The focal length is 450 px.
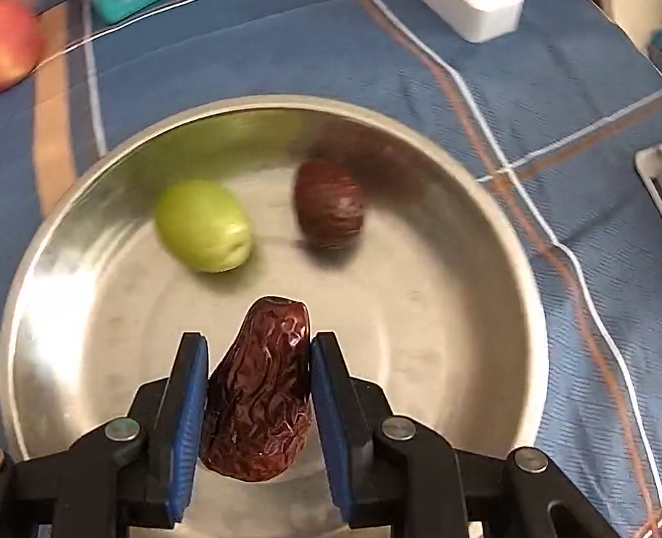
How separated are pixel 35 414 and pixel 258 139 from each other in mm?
165

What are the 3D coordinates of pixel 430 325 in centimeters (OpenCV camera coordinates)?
(4.3, 2.5, 19.0)

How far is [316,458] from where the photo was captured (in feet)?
0.574

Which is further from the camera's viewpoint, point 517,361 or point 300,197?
point 300,197

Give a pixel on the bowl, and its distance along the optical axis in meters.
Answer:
(488, 314), 0.177 meters

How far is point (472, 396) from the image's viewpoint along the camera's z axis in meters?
0.173

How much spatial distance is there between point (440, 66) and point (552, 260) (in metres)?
0.120

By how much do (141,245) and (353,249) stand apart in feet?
0.334

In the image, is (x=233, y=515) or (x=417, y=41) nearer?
(x=233, y=515)

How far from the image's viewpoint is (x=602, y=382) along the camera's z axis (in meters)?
0.178

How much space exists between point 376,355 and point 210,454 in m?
0.094

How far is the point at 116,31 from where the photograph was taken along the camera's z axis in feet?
0.840

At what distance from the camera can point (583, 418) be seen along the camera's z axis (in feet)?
0.570

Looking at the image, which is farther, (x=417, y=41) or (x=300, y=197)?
(x=417, y=41)

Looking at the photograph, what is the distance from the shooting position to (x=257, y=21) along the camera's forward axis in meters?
0.249

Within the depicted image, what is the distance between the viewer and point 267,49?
0.784 feet

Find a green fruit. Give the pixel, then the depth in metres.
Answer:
[203,225], 0.176 metres

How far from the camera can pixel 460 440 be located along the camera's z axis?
6.64 inches

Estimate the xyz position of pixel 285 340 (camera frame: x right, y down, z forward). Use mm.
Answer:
(-12, 19, 117)
